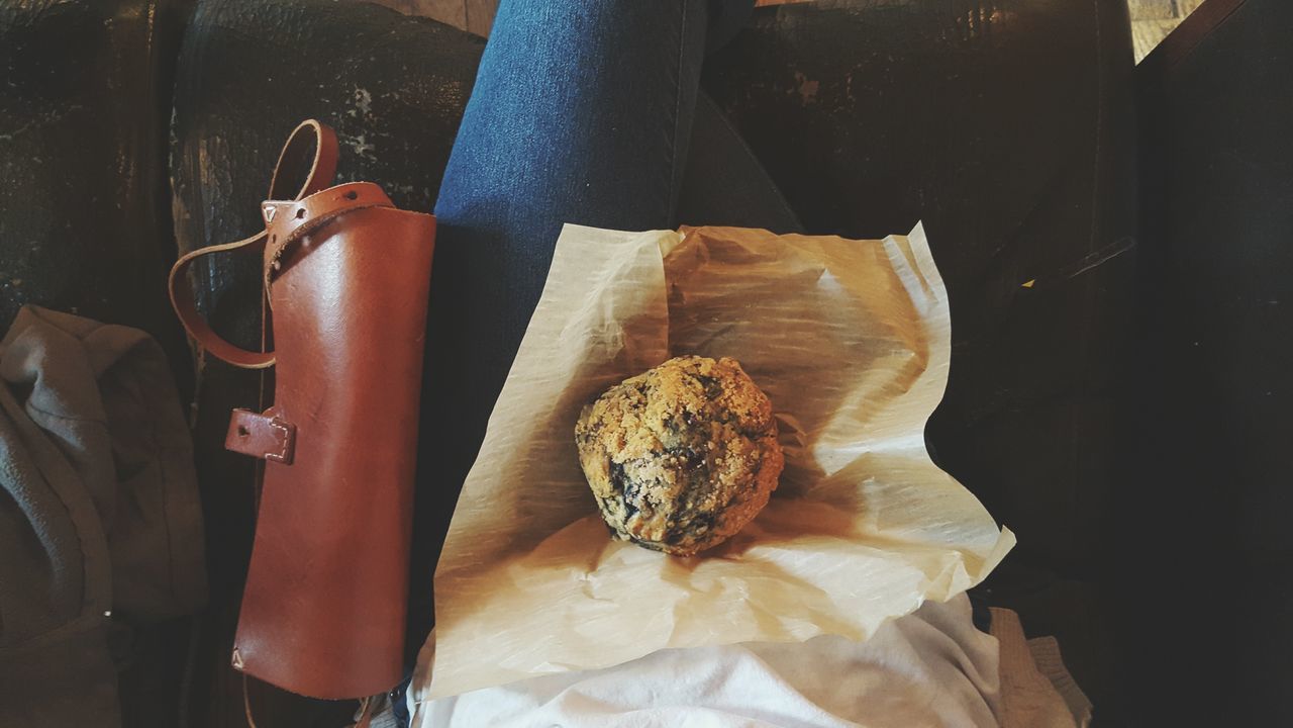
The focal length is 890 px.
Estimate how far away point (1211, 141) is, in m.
0.48
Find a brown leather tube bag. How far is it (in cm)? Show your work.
Position in the image: (330, 424)
Opposite edges: (326, 696), (330, 132)
Span in pixels = √((330 − 326)² + (696 − 132)²) = 564 px
Physical span ≈ 25.3 cm
Depth = focal length × physical span ÷ span in pixels = 890 × 25.3 ÷ 564 = 39.9 cm
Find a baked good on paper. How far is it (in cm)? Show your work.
Position in the image: (682, 455)
Opposite edges: (596, 496), (770, 408)
Span in pixels = √((770 − 596)² + (496 − 408)²) = 195 px
Physical span ≈ 8.0 cm
Depth = focal length × physical span ÷ span in pixels = 890 × 8.0 ÷ 195 = 36.5 cm
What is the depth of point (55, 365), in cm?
42.3
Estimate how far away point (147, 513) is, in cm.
44.8
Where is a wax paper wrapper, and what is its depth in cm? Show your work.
Position in the image: (821, 506)
Opposite edges: (438, 599), (946, 340)
Span in pixels = √((946 − 438)² + (599 − 340)²) = 570 px
Physical span ≈ 24.5 cm
Depth = focal length × physical span ÷ span in pixels = 890 × 24.5 ÷ 570 = 38.3 cm
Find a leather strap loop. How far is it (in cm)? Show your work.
Position in the image: (317, 179)
Opposite edges: (198, 342), (322, 124)
Span in pixels = √((322 − 198)² + (342 − 124)²) = 251 px
Physical span ≈ 12.2 cm
Depth = focal length × physical span ÷ span in pixels = 890 × 12.2 ÷ 251 = 43.3 cm
